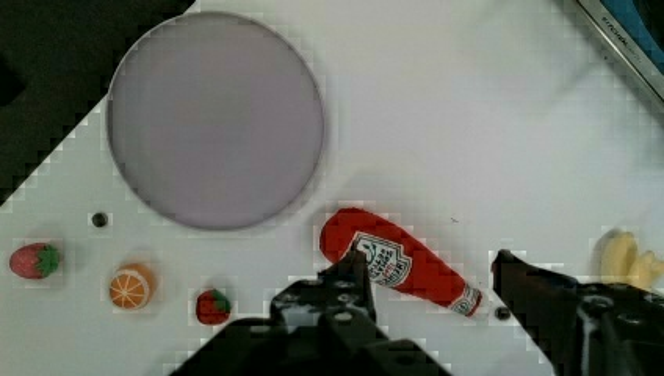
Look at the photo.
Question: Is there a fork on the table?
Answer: No, there is no fork in view.

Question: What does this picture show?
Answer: A robot gripper is over a white table with a red ketchup bottle, a round greyish plate and several small toy fruits.

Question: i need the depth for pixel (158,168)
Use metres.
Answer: 0.535 m

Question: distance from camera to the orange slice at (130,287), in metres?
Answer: 0.534 m

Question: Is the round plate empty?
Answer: Yes, it's empty.

